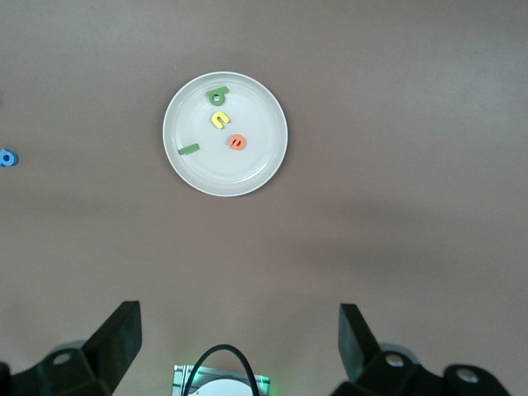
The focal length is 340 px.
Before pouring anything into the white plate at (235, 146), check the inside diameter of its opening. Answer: about 18.5 cm
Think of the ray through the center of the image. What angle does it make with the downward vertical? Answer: about 16°
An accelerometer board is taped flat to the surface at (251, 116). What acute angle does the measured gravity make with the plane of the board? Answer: about 88°
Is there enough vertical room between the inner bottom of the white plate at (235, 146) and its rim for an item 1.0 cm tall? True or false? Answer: true
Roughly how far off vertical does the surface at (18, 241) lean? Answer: about 90°
